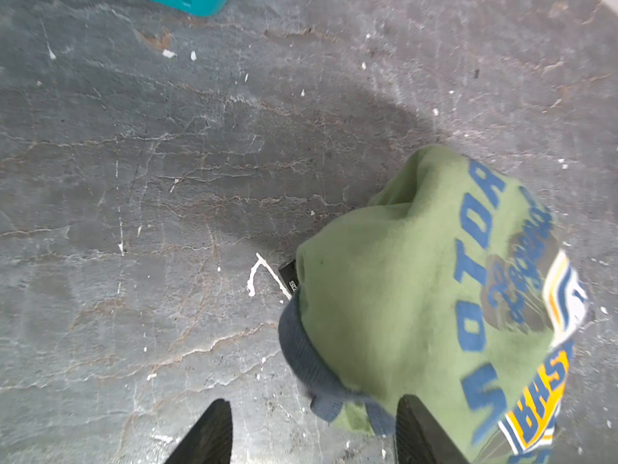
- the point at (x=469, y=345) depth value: 13.7 centimetres
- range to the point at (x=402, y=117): 26.0 centimetres
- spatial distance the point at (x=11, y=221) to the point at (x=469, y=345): 22.7 centimetres
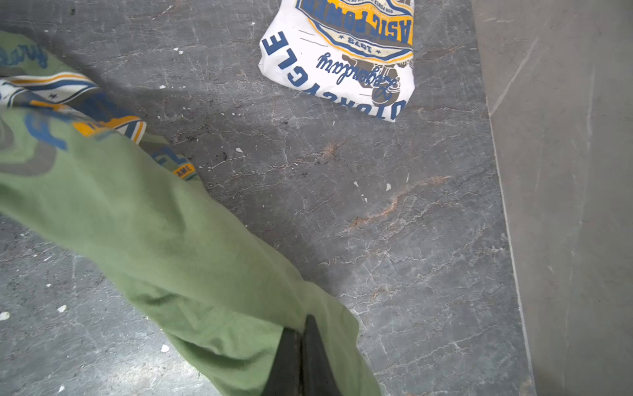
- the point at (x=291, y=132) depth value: 30.0 centimetres
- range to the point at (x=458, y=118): 34.7 centimetres
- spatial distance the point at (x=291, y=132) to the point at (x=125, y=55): 22.7 centimetres
